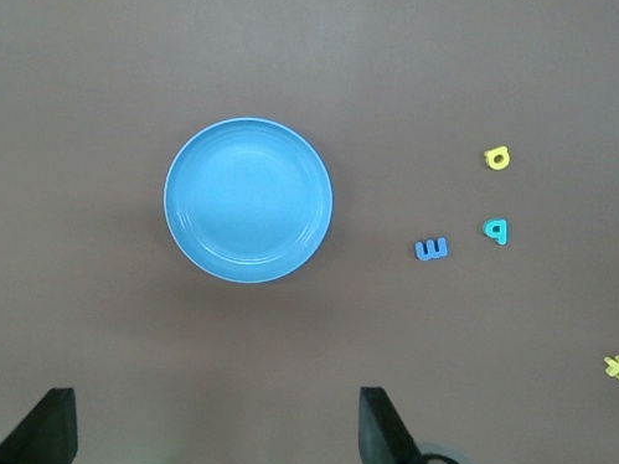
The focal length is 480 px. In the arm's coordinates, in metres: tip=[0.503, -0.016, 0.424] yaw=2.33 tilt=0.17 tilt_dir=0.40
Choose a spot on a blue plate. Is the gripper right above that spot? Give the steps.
Blue plate: pixel (247, 199)
Where the gripper would land: (261, 180)
Error right in the picture ≈ -0.016 m
Error up in the picture ≈ -0.022 m
Picture right, in the arm's axes = (cos(yaw), sin(yaw)) = (cos(2.33), sin(2.33)) = (-0.688, 0.725)
Picture up, in the arm's axes = (-sin(yaw), cos(yaw)) = (-0.725, -0.688)
Move = error right × picture right + error up × picture up = -0.016 × (-0.688, 0.725) + (-0.022) × (-0.725, -0.688) = (0.027, 0.004) m
Target = tip + move = (0.503, -0.016) + (0.027, 0.004) = (0.530, -0.012) m
Distance to move = √(0.027² + 0.004²) = 0.027 m
Lined up (within 0.02 m)? 0.027 ≥ 0.02, so no
